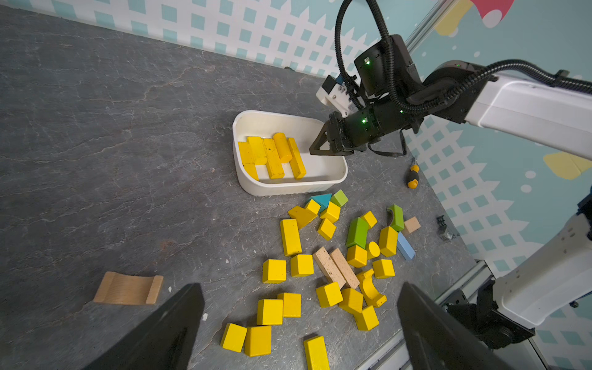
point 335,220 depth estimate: 437 mm
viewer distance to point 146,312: 260 mm
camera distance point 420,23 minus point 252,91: 201 mm
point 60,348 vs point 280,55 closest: point 60,348
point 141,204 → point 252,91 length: 361 mm
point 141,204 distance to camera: 311 mm
